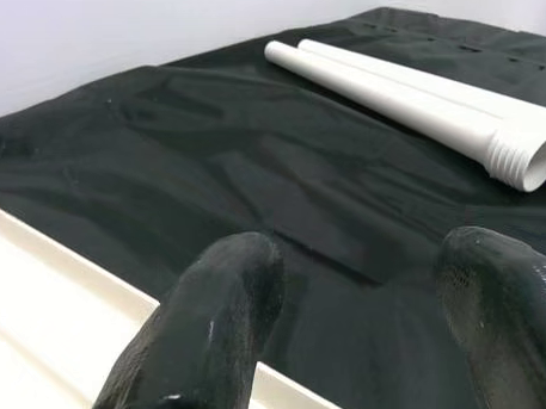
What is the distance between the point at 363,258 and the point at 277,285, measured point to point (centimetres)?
24.7 centimetres
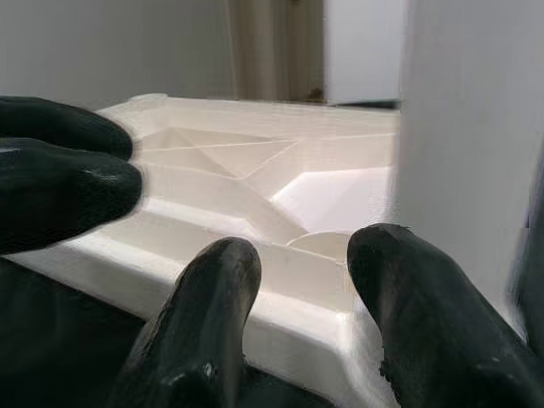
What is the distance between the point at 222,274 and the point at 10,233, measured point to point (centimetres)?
4.8 centimetres
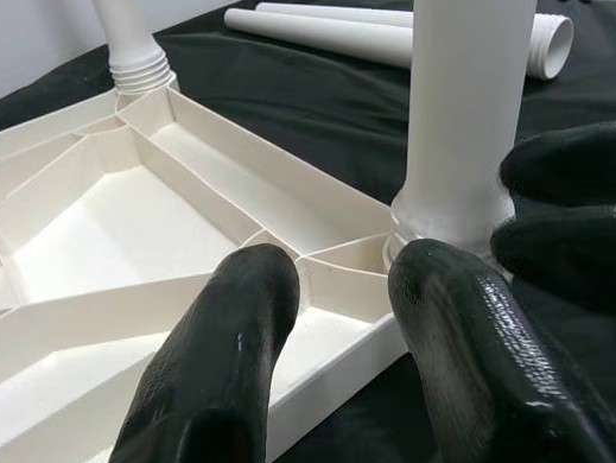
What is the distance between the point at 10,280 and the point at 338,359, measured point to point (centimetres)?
19.4 centimetres
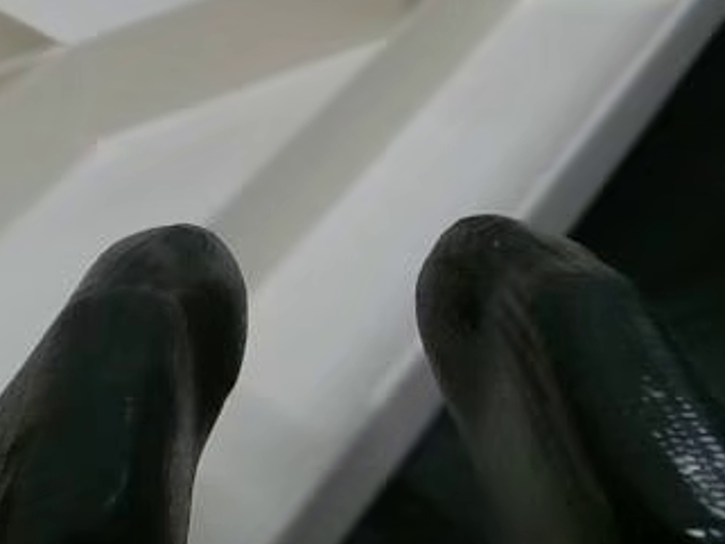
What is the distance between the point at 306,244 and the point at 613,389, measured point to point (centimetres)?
12.7 centimetres
